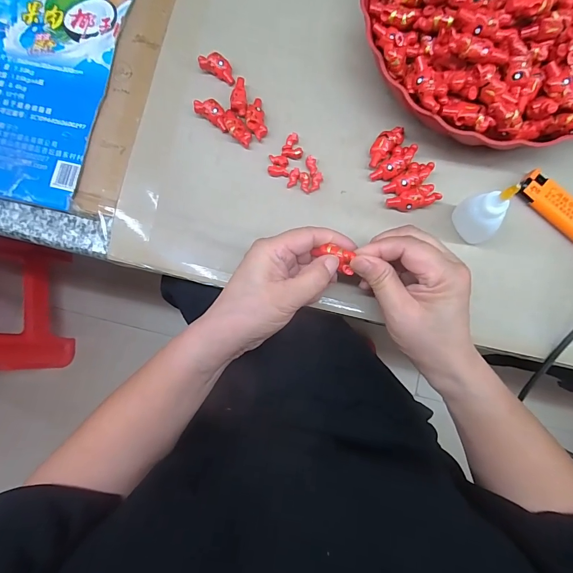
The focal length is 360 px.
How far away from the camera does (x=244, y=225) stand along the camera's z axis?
32.0 cm

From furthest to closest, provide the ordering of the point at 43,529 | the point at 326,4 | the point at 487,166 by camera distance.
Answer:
the point at 326,4 → the point at 487,166 → the point at 43,529

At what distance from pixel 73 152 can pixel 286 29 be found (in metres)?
0.233

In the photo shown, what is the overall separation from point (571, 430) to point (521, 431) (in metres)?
0.959

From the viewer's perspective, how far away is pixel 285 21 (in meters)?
0.340

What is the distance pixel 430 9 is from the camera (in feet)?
0.857

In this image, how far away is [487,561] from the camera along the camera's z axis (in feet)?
0.655

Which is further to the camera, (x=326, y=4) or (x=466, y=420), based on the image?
(x=326, y=4)

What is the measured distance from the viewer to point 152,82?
340 mm

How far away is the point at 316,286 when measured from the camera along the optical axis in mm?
248

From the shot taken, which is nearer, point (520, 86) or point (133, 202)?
point (520, 86)

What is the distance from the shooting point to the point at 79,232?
1.096 feet

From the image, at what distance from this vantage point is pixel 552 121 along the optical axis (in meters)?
0.264

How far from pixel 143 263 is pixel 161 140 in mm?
116

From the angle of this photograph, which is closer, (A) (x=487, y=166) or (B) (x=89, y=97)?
(A) (x=487, y=166)

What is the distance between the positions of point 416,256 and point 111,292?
121.6 centimetres

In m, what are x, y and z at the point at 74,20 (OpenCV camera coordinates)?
(-0.208, -0.261, 0.349)

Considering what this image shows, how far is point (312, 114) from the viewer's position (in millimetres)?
326

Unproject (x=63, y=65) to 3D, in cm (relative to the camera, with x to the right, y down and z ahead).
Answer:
(-21.6, -21.3, 34.3)

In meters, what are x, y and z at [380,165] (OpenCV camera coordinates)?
(0.081, -0.105, 0.306)

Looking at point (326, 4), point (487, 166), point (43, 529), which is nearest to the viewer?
point (43, 529)

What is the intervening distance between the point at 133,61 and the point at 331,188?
0.230m

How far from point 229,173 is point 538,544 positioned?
1.153ft
